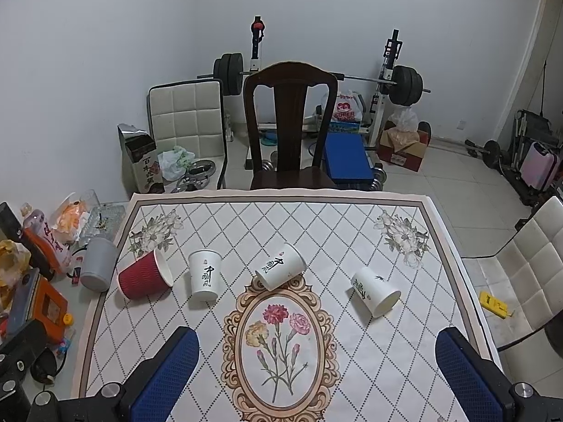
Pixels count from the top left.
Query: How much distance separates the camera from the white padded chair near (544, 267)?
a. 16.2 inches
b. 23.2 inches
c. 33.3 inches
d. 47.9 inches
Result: c
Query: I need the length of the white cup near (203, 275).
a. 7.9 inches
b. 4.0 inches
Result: b
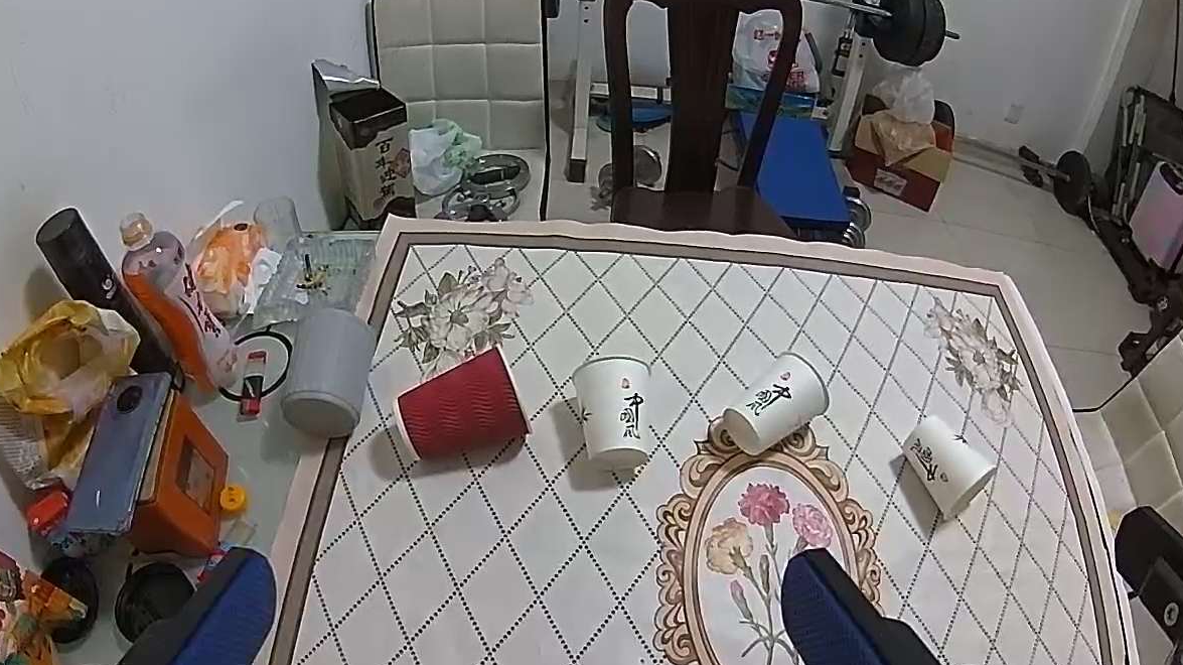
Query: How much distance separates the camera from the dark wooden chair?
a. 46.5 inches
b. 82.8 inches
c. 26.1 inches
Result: a
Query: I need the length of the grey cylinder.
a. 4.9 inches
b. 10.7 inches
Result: a
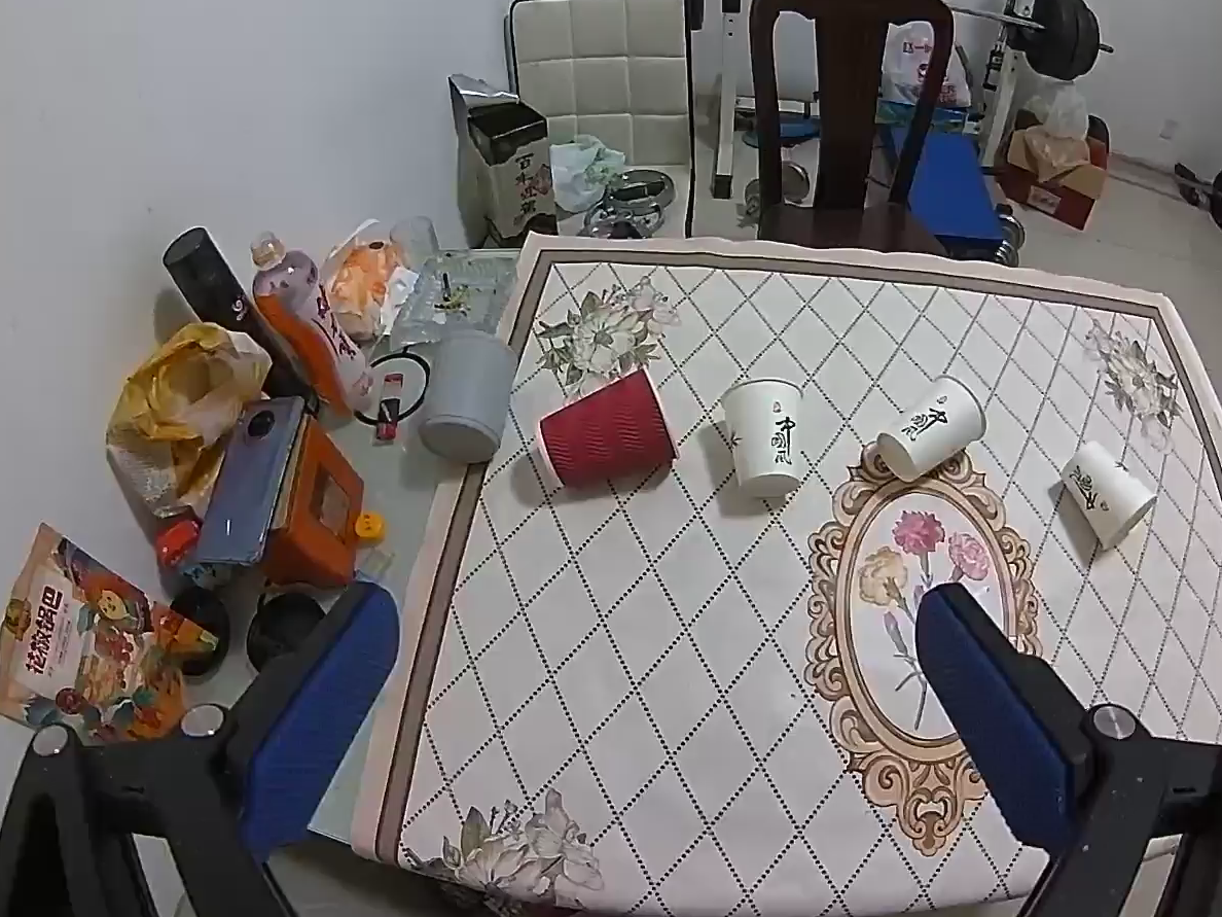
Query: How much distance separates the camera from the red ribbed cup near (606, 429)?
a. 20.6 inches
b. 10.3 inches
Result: a
